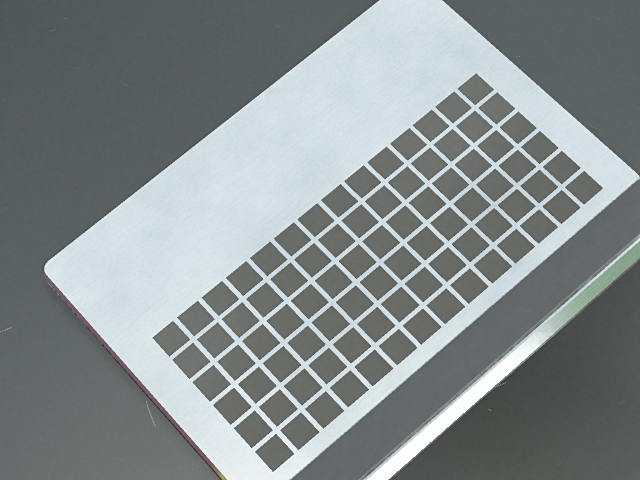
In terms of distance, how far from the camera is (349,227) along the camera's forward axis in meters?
0.96

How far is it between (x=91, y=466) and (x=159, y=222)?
15.5 centimetres

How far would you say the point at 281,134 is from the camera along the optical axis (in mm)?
993

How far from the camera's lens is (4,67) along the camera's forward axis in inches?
41.10

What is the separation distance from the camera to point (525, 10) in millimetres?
1032

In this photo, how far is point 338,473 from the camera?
782mm

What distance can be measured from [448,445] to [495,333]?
120 millimetres

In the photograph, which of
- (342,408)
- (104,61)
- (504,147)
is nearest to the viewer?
(342,408)

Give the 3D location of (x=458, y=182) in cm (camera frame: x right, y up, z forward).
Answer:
(8.4, 3.5, 96.8)

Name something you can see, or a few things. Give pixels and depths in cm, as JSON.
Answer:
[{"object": "laptop", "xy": [356, 251], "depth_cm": 95.4}]

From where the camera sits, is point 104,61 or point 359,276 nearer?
point 359,276

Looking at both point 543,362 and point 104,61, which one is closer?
point 543,362

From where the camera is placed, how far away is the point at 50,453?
3.047 feet

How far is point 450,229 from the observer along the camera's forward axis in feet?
3.13

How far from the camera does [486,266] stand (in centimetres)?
94.3

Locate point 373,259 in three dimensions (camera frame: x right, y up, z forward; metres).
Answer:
(0.032, -0.012, 0.951)

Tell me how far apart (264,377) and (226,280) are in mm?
67

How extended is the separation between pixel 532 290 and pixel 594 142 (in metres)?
0.15
